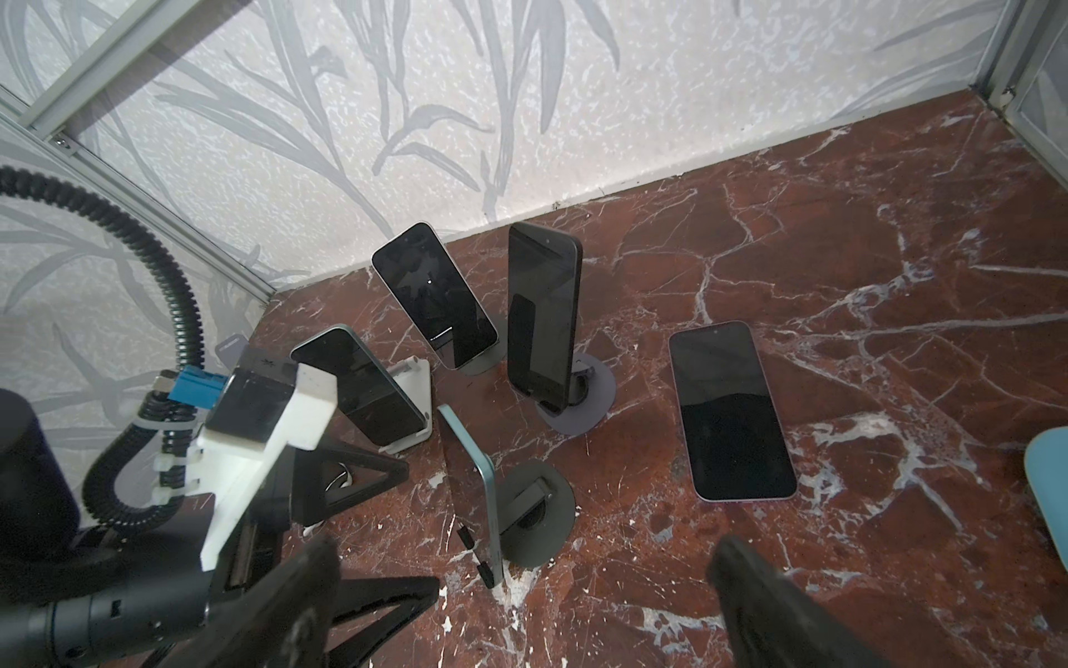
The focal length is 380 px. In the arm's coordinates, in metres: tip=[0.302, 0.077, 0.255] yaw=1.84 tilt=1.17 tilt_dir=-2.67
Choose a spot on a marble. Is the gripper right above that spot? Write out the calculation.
Marble: at (876, 240)
Where the gripper would land: (666, 615)
Gap right in the image: about 0.242 m
Gap up in the image: about 0.262 m
Image right, in the arm's axes = (cos(yaw), sin(yaw)) = (cos(1.84), sin(1.84)) = (-0.266, 0.964)
Image up, in the arm's axes = (-sin(yaw), cos(yaw)) = (-0.964, -0.266)
Move = gap right * image right + gap up * image up = 0.242 * (-0.266, 0.964) + 0.262 * (-0.964, -0.266) = (-0.317, 0.164) m
Target = tip + move = (0.302, 0.077) + (-0.317, 0.164) = (-0.015, 0.241) m
Distance to move = sqrt((-0.317)^2 + 0.164^2) = 0.357 m
Lined up (within 0.02 m)? 0.357 >= 0.02, so no
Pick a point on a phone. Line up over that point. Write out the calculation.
Phone: at (736, 443)
Where the gripper would land: (666, 615)
Gap right in the image: about 0.077 m
Gap up in the image: about 0.105 m
Image right, in the arm's axes = (cos(yaw), sin(yaw)) = (cos(1.84), sin(1.84)) = (-0.266, 0.964)
Image up, in the arm's axes = (-sin(yaw), cos(yaw)) = (-0.964, -0.266)
Move = gap right * image right + gap up * image up = 0.077 * (-0.266, 0.964) + 0.105 * (-0.964, -0.266) = (-0.122, 0.046) m
Target = tip + move = (0.302, 0.077) + (-0.122, 0.046) = (0.180, 0.123) m
Distance to move = sqrt((-0.122)^2 + 0.046^2) = 0.130 m
Lined up to begin with (within 0.02 m)? 0.130 >= 0.02, so no
